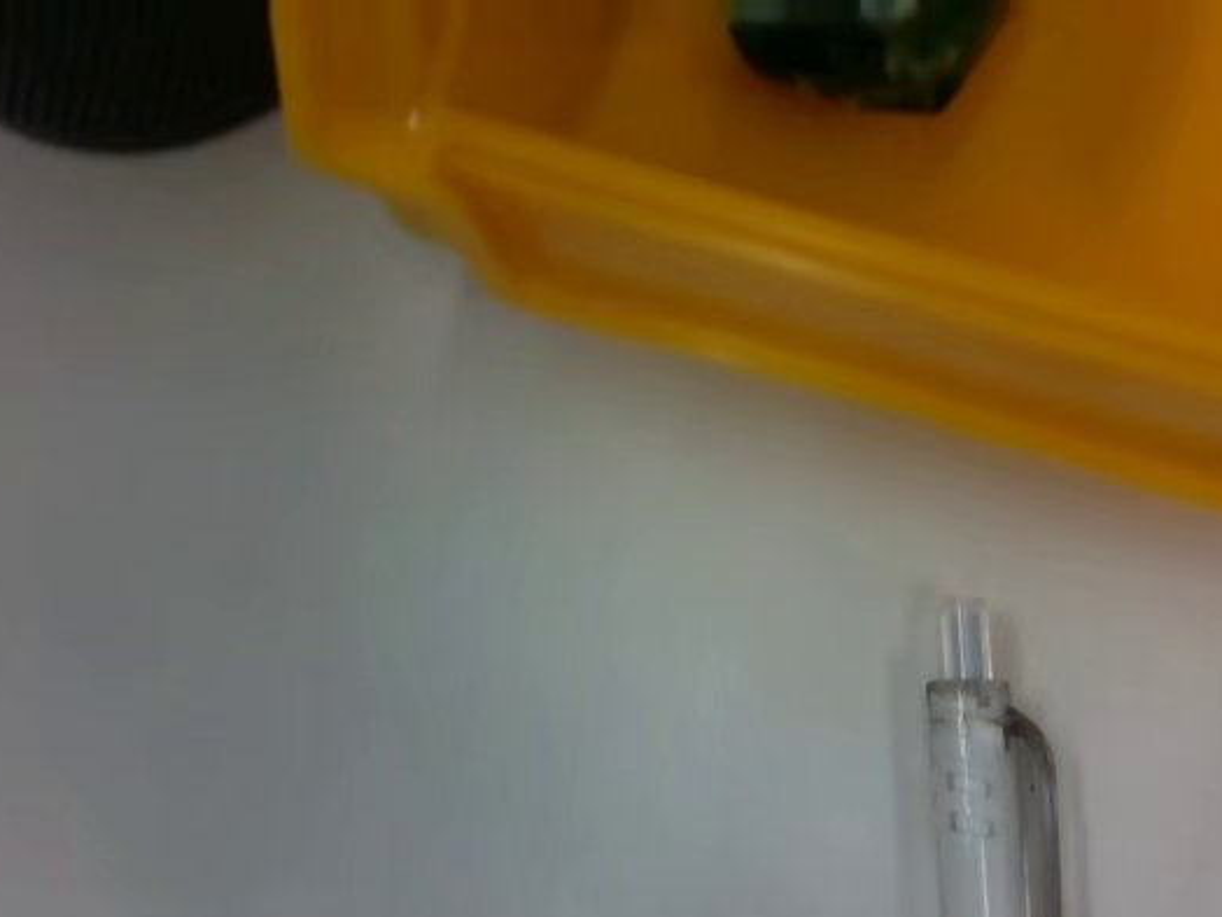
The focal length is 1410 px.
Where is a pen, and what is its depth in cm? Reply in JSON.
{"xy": [992, 757], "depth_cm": 19.1}
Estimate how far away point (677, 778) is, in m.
0.196
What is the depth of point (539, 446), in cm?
20.2
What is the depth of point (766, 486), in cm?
20.0
